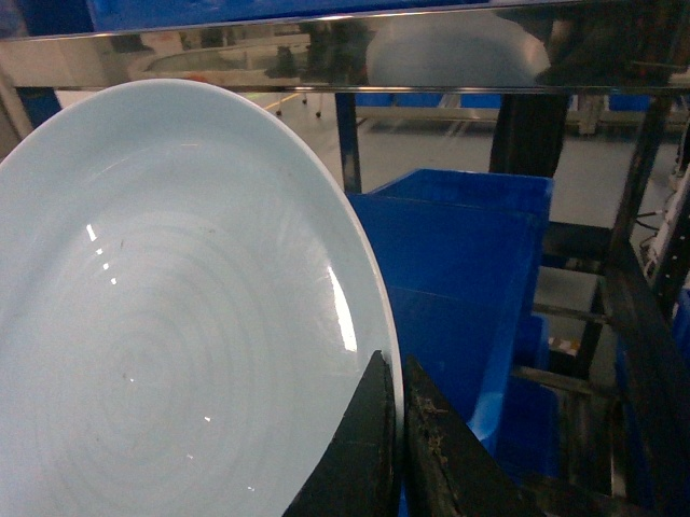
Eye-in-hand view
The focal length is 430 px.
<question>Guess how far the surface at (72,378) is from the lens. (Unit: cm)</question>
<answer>Approximately 13.9 centimeters</answer>
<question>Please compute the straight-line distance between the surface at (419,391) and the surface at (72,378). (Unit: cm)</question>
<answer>Approximately 11.8 centimeters</answer>
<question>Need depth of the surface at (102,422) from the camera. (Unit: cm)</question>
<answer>Approximately 13.2 centimeters</answer>
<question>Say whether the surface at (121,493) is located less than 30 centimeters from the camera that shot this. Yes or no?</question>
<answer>Yes</answer>
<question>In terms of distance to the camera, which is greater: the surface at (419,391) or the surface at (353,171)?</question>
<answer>The surface at (353,171)</answer>
